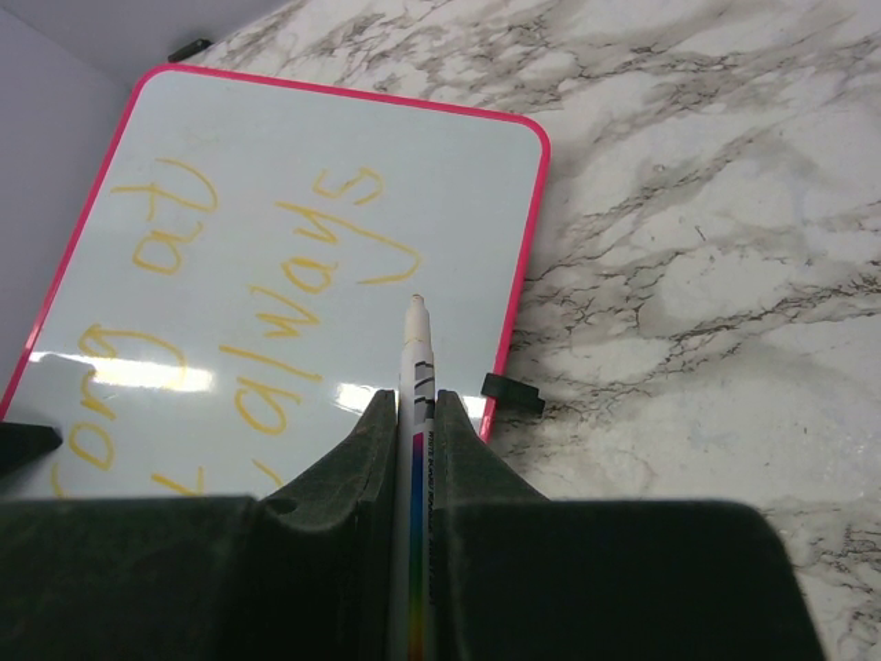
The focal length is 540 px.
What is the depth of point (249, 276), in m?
0.337
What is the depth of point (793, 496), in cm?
25.5
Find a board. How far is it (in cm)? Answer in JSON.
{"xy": [264, 223], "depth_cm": 34.4}
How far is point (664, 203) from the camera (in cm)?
32.6
